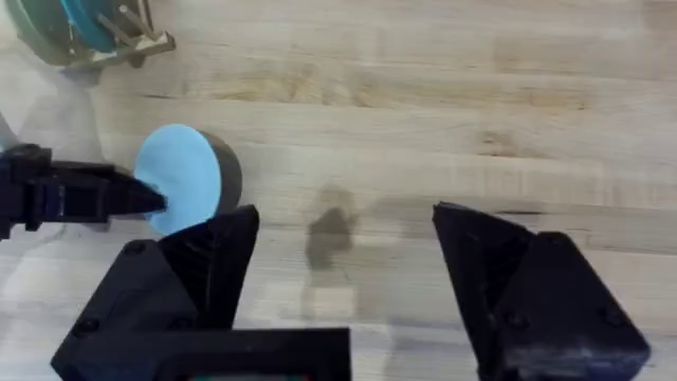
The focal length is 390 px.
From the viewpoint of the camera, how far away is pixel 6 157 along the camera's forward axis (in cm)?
29.7

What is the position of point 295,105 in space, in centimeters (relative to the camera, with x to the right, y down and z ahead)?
(-5.1, -8.6, 41.9)

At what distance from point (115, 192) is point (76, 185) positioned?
2.9 cm

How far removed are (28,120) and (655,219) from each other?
0.675 meters

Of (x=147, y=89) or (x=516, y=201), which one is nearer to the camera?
(x=516, y=201)

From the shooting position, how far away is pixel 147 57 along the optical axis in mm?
430

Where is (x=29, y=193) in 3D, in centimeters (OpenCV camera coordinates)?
(-25.1, 0.7, 30.9)

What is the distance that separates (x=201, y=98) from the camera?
1.388 ft

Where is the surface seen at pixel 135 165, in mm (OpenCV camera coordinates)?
(-217, -20, 405)

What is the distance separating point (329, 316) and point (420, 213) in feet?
0.463

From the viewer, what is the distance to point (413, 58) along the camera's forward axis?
0.420 meters

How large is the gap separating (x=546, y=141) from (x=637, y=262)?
150mm

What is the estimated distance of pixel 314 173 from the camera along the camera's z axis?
410 millimetres

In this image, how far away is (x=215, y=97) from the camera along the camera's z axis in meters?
0.423

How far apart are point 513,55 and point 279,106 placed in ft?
0.847

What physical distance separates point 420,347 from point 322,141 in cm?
23.4

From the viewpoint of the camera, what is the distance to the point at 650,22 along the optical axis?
0.416 m

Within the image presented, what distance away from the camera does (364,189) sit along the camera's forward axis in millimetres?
406

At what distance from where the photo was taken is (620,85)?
0.409 metres
